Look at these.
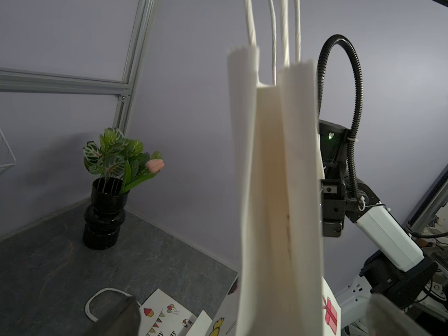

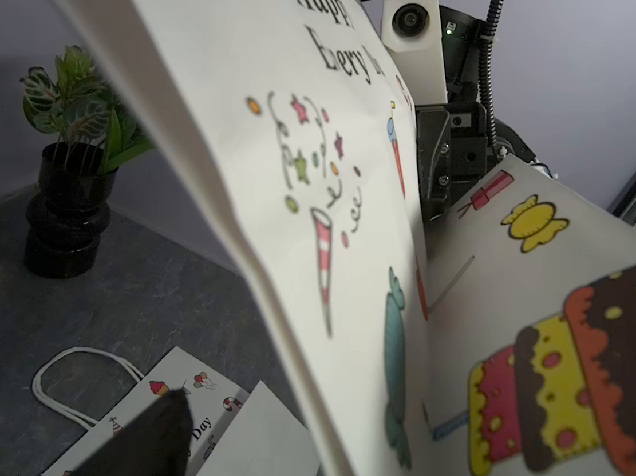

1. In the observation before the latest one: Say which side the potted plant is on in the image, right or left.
left
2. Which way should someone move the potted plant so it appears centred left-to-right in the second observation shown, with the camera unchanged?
right
